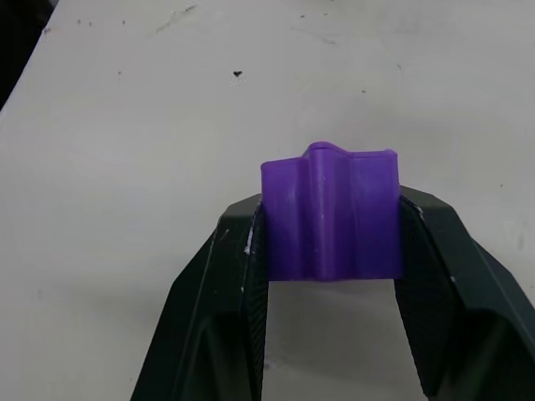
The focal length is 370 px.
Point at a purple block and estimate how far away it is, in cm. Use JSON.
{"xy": [330, 215], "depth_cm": 7.6}
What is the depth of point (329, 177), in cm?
7.7
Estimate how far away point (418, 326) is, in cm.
7.4
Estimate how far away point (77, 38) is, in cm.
12.7
